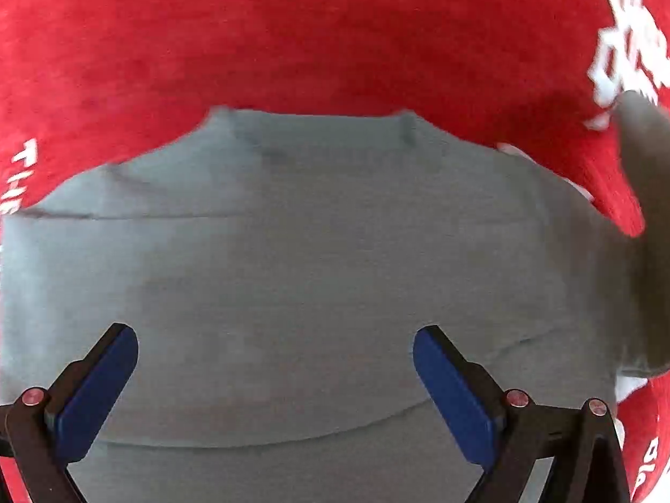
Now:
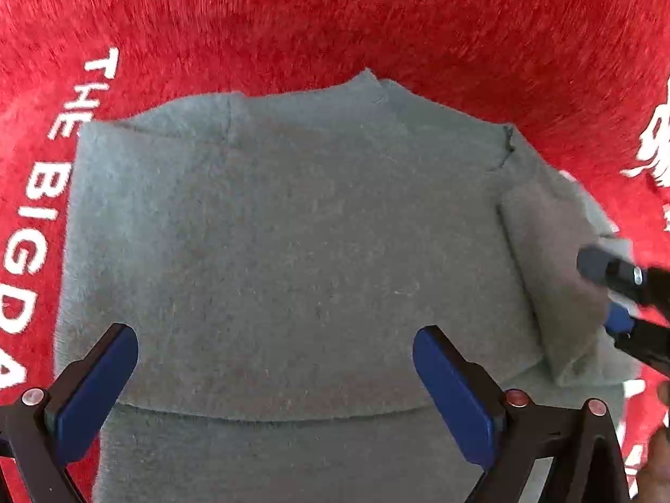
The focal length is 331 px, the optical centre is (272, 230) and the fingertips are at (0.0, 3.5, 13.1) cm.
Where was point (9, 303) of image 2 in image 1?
out of view
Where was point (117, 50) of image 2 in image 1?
[33, 141]
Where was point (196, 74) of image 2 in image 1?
[90, 149]
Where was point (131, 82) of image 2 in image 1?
[43, 167]
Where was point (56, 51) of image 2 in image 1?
out of view
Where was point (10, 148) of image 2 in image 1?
out of view
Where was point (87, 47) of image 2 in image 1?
[11, 143]
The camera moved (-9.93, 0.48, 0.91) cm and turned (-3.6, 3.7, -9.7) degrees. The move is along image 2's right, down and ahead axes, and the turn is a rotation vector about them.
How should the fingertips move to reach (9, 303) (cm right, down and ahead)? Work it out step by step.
Match in image 1: out of view, so can't triangulate
Depth: about 14.5 cm
Right of the camera: about -15.4 cm
Down from the camera: about 4.3 cm
Offset = (right, down, depth) - fingertips = (-15.4, 4.3, 14.5) - (0.0, 3.5, 13.1) = (-15.4, 0.8, 1.4) cm
Between the fingers? no
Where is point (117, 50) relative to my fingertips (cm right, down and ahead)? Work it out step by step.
Match in image 1: (33, 141)
Lens distortion: too large to triangulate
Depth: about 21.2 cm
Right of the camera: about -12.3 cm
Down from the camera: about -14.2 cm
Offset = (right, down, depth) - fingertips = (-12.3, -14.2, 21.2) - (0.0, 3.5, 13.1) = (-12.3, -17.7, 8.1) cm
Between the fingers? no
